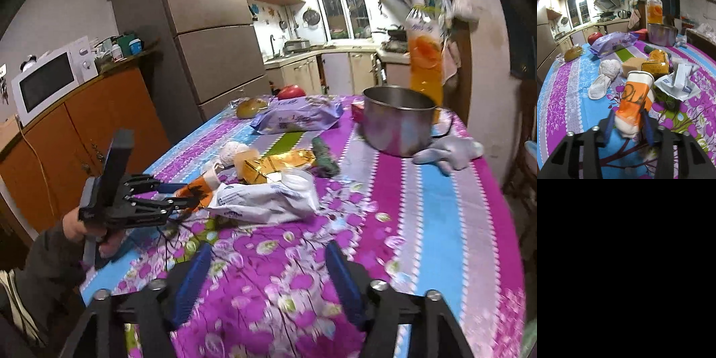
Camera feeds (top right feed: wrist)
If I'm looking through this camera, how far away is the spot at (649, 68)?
0.159 metres
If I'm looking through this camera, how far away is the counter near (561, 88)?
0.195 metres
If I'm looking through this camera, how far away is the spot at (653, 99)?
0.140 metres
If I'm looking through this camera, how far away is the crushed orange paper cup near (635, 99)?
0.109 metres
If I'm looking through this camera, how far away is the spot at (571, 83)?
0.201 metres
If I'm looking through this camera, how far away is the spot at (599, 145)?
0.063 metres
